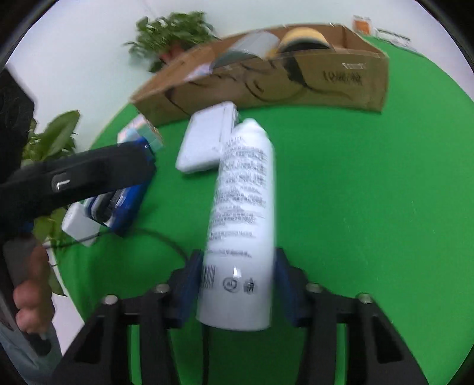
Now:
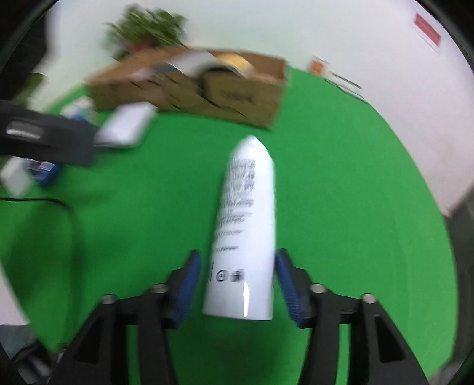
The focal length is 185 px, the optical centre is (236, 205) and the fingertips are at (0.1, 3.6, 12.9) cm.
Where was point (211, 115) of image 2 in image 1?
[319, 104]
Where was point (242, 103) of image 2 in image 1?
[347, 84]
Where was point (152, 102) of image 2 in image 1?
[231, 100]
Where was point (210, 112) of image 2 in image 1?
[314, 100]
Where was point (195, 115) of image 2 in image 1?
[298, 107]
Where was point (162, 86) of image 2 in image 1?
[239, 79]
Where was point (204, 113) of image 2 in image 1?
[308, 102]
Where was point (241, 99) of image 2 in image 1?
[345, 79]
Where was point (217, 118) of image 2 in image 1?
[328, 107]
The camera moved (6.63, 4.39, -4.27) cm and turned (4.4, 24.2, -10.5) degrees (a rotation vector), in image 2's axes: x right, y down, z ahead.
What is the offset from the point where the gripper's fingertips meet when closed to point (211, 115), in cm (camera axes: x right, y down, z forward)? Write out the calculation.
Same point in image 1: (319, 104)
Lens distortion: too large to triangulate
Estimated depth ≈ 24.0 cm
Right of the camera ≈ -3.7 cm
Down from the camera ≈ -12.9 cm
From the fingertips = (right, down, depth) - fingertips = (-3.7, -12.9, 24.0) - (0.1, 3.6, 12.9) = (-3.8, -16.5, 11.1) cm
Would the fingertips close on that exact spot? no
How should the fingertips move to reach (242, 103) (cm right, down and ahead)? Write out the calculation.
Same point in image 1: (347, 84)
Lens distortion: too large to triangulate
Estimated depth ≈ 21.5 cm
Right of the camera ≈ 0.8 cm
Down from the camera ≈ -13.4 cm
From the fingertips = (right, down, depth) - fingertips = (0.8, -13.4, 21.5) - (0.1, 3.6, 12.9) = (0.7, -17.0, 8.6) cm
Would the fingertips close on that exact spot? no
